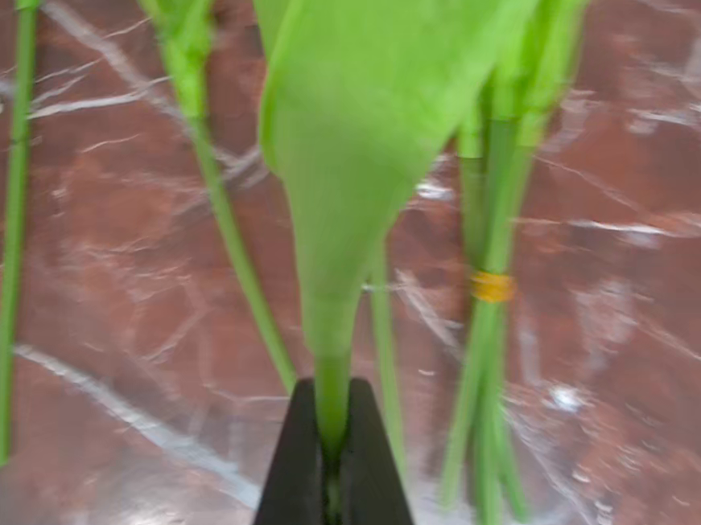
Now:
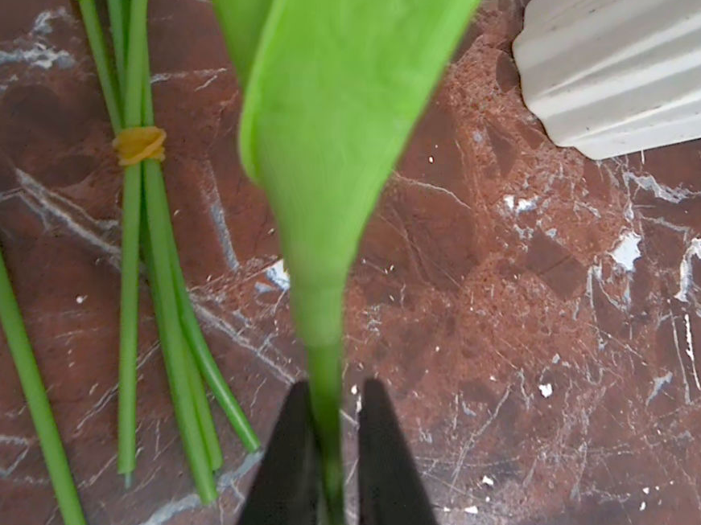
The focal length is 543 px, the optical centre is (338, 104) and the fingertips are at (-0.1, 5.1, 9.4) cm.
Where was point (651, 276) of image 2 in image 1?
out of view
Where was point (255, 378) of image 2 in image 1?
[530, 468]
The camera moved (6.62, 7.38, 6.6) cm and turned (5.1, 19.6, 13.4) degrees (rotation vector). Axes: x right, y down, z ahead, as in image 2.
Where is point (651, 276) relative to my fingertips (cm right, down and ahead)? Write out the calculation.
Same point in image 1: out of view, so can't triangulate
Depth ≈ 26.6 cm
Right of the camera ≈ 15.4 cm
Down from the camera ≈ 7.9 cm
Offset = (right, down, depth) − fingertips = (15.4, 7.9, 26.6) − (-0.1, 5.1, 9.4) = (15.5, 2.8, 17.2) cm
Would closing now pinch that exact spot? no
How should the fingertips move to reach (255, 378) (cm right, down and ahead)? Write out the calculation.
Same point in image 1: (530, 468)
Lens distortion: small
Corrected for the turn = (530, 468) rotated by (-5.1, -19.6, -13.4) degrees = (425, 474)
Parallax in x = 425 − 255 = 170 px
Pixels from centre = 425 − 338 = 87 px
Depth = (focal length × move right − pixels from centre × move ahead) / parallax = (543 × 6.62 − 87 × 6.6) / 170 = (3594.66 − 574.2) / 170 = 3020.46 / 170 = 17.8 cm
Right of the camera ≈ -2.7 cm
Down from the camera ≈ 8.4 cm
Offset = (right, down, depth) − fingertips = (-2.7, 8.4, 17.8) − (-0.1, 5.1, 9.4) = (-2.6, 3.3, 8.4) cm
Would closing now pinch that exact spot? no
